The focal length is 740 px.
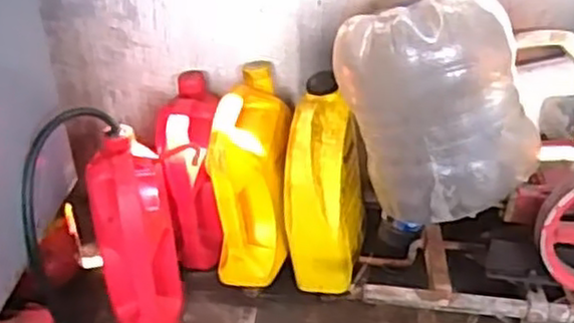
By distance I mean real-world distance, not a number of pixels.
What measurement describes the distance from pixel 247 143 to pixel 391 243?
293 millimetres

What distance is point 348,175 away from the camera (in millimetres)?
1197

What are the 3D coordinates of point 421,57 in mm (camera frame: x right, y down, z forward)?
(173, -133, 949)

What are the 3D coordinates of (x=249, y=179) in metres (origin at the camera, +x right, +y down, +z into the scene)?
(-0.058, 0.027, 1.147)

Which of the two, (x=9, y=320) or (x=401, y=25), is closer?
(x=401, y=25)

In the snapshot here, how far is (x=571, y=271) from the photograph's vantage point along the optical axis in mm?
1018

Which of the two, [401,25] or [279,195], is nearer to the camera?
[401,25]

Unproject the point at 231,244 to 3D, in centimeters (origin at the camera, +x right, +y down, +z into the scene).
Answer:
(-8.9, 13.2, 118.0)

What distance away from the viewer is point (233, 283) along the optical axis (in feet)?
4.009

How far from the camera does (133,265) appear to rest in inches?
41.98

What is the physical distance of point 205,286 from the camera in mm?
1278

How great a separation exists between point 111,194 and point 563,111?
692 mm

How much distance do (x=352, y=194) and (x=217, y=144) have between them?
255 mm

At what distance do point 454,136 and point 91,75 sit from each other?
65.3 centimetres

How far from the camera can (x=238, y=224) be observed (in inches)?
46.01

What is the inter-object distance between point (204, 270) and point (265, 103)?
12.51 inches

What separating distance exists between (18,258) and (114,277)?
146mm

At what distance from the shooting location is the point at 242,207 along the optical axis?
1.191 meters

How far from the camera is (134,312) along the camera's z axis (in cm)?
113.0

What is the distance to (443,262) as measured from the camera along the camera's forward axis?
1.110 metres

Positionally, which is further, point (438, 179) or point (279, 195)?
point (279, 195)

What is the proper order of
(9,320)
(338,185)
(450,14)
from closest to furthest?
(450,14) → (9,320) → (338,185)

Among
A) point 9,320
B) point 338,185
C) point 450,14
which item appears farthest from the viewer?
point 338,185
